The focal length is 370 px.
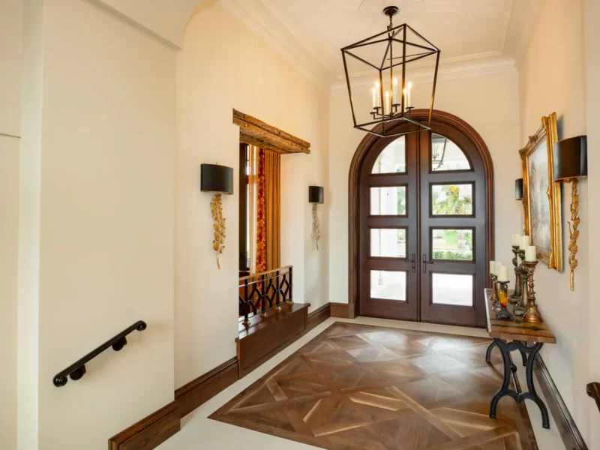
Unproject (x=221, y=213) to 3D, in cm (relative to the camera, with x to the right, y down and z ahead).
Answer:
(-70, -10, 338)

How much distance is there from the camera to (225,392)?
334 cm

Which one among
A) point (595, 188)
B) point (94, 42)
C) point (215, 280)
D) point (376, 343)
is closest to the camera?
point (595, 188)

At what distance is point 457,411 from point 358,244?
3.30 meters

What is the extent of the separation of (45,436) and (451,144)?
5.48m

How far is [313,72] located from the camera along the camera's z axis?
208 inches

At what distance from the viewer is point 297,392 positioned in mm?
3308

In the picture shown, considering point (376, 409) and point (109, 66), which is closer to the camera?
point (109, 66)

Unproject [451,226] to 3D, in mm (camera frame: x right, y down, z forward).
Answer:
(2234, 16, 5443)

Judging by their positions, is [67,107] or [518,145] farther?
[518,145]

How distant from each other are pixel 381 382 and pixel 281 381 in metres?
0.94

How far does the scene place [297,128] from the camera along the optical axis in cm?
497

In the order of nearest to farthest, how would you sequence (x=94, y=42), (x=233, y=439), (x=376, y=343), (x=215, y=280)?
1. (x=94, y=42)
2. (x=233, y=439)
3. (x=215, y=280)
4. (x=376, y=343)

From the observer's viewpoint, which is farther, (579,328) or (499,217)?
(499,217)

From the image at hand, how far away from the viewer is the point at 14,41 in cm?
193

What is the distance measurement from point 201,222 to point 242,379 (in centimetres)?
159

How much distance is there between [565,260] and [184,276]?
9.05 feet

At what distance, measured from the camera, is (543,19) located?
10.7ft

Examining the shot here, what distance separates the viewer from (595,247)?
180 centimetres

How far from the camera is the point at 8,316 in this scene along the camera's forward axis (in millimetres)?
1927

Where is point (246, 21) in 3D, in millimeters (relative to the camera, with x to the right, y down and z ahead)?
(-541, -2064, 3799)

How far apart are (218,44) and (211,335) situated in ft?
8.54

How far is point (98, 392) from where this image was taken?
218cm
